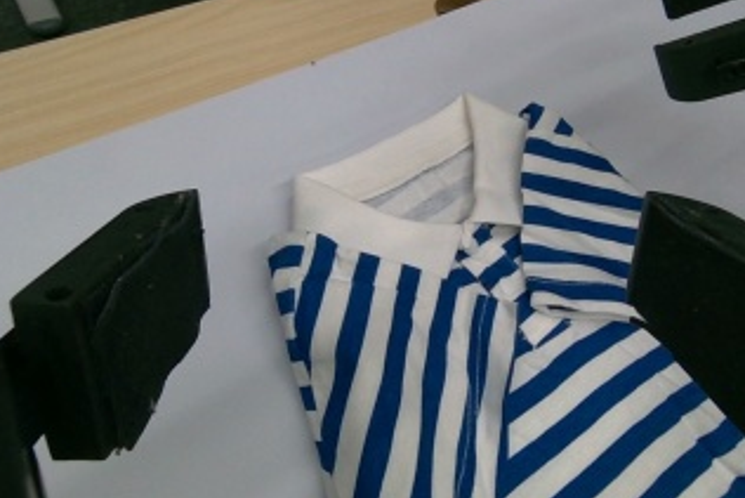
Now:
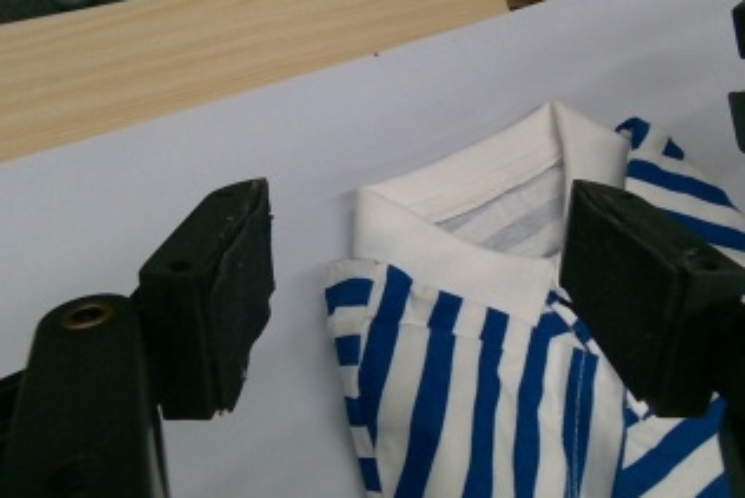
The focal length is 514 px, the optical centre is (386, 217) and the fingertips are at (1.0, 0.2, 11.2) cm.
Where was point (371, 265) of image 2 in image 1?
[303, 235]
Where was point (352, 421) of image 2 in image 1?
[292, 358]
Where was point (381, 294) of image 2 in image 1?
[311, 257]
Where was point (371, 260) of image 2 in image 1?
[303, 231]
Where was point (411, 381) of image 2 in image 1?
[335, 321]
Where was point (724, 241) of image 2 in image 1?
[608, 201]
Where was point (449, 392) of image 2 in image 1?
[366, 329]
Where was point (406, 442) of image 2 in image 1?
[333, 369]
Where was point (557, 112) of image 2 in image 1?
[469, 103]
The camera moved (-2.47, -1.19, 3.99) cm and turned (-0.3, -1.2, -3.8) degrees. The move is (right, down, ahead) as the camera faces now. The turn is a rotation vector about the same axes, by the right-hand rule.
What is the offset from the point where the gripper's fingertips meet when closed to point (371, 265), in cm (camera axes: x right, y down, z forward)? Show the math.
Match in image 1: (303, 235)
Lens distortion: small
Without the rotation = (303, 235) rotated by (0.3, 1.2, 3.8) degrees = (313, 227)
Parallax in x = 313 - 371 = -58 px
Pixels from centre = 313 - 386 = -73 px
Depth = (focal length · move right - pixels from centre · move ahead) / parallax = (514 · (-2.47) - (-73) · 3.99) / (-58) = (-1269.58 - (-291.27)) / (-58) = -978.31 / (-58) = 16.9 cm
Right of the camera = (x - centre x) · depth / focal length = (371 - 386) · 16.9 / 514 = -0.5 cm
Down from the camera = (y - centre y) · depth / focal length = (265 - 217) · 16.9 / 514 = 1.6 cm
From the fingertips = (right, down, depth) - fingertips = (-0.5, 1.6, 16.9) - (1.0, 0.2, 11.2) = (-1.5, 1.4, 5.7) cm
Is that point where the fingertips would close? no
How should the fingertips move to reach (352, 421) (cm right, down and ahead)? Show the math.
Match in image 1: (292, 358)
Lens distortion: small
Without the rotation = (292, 358) rotated by (0.3, 1.2, 3.8) degrees = (294, 348)
Parallax in y = 348 - 421 = -73 px
Pixels from centre = 348 - 217 = 131 px
Depth = (focal length · move down - pixels from centre · move ahead) / parallax = (514 · (-1.19) - 131 · 3.99) / (-73) = (-611.66 - 522.69) / (-73) = -1134.35 / (-73) = 15.5 cm
Right of the camera = (x - centre x) · depth / focal length = (352 - 386) · 15.5 / 514 = -1.0 cm
Down from the camera = (y - centre y) · depth / focal length = (421 - 217) · 15.5 / 514 = 6.2 cm
From the fingertips = (right, down, depth) - fingertips = (-1.0, 6.2, 15.5) - (1.0, 0.2, 11.2) = (-2.0, 6.0, 4.3) cm
Is that point where the fingertips would close? no
